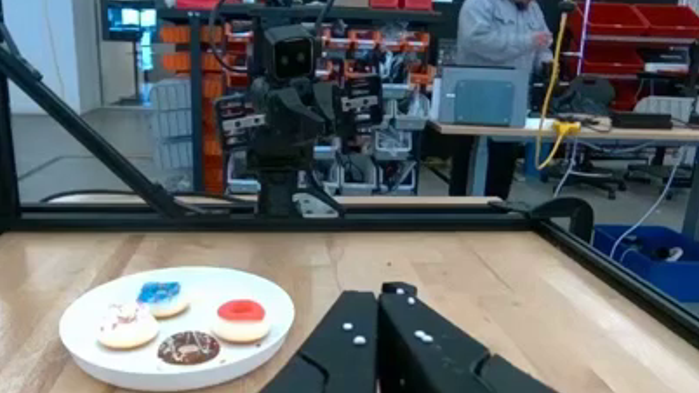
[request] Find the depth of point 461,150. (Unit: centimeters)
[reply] about 239.1cm
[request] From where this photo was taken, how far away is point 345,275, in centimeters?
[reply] about 62.3cm
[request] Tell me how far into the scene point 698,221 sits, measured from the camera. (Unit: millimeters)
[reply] about 2822mm
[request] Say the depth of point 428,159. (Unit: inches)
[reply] about 101.6in
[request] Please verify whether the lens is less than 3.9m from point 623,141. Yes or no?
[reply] yes
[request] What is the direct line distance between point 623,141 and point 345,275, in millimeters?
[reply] about 1994mm
